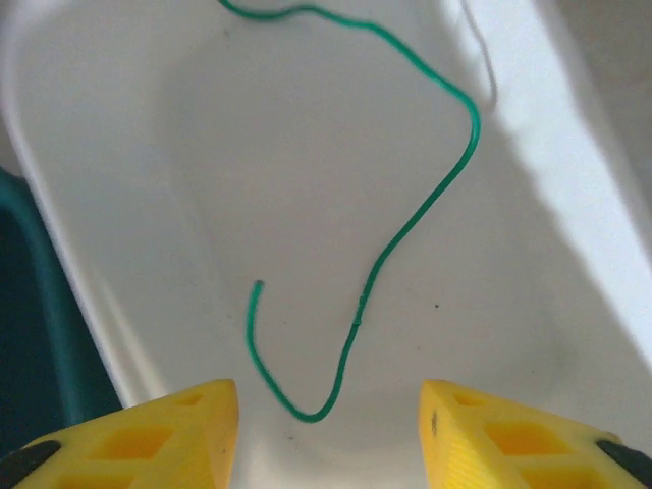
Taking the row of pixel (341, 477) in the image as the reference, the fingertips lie above it.
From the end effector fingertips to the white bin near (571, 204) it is 9.6 centimeters.
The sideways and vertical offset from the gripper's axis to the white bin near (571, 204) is 7.6 centimeters right and 3.1 centimeters up.
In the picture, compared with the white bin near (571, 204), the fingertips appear lower.
